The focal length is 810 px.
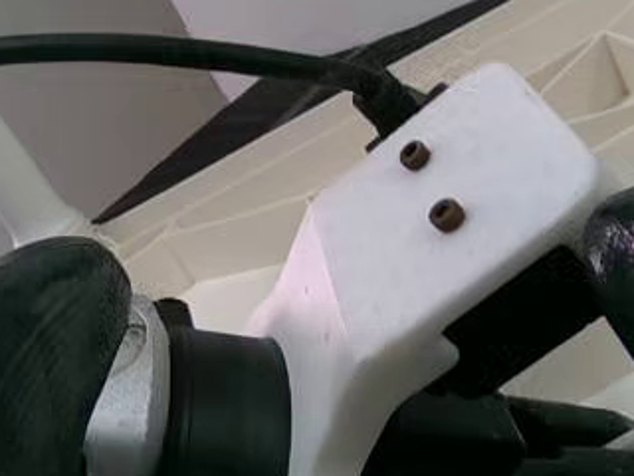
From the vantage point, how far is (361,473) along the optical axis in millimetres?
133

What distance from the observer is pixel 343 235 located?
13.4cm

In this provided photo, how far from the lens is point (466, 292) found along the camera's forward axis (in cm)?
10.9

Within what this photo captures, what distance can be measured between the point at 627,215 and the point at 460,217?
0.028 metres

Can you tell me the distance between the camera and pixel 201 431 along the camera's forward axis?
132 mm

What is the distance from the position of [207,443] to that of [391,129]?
0.063 m

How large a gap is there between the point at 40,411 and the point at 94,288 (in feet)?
0.060

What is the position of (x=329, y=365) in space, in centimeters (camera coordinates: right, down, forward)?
(0.2, 1.9, 12.5)

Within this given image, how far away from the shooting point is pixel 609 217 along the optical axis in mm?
94

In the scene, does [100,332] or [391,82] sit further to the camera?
[391,82]

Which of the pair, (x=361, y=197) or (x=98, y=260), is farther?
(x=361, y=197)

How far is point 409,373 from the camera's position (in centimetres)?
11.7

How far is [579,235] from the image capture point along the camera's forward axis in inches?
4.16

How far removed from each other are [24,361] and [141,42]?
10.6cm

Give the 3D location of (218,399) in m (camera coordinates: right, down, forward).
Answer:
(-0.016, 0.026, 0.133)

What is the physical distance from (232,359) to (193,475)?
0.019 metres

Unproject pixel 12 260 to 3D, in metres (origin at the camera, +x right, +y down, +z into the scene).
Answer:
(-0.032, 0.002, 0.083)

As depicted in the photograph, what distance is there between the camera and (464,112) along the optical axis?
130 mm

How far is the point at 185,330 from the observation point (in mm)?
144
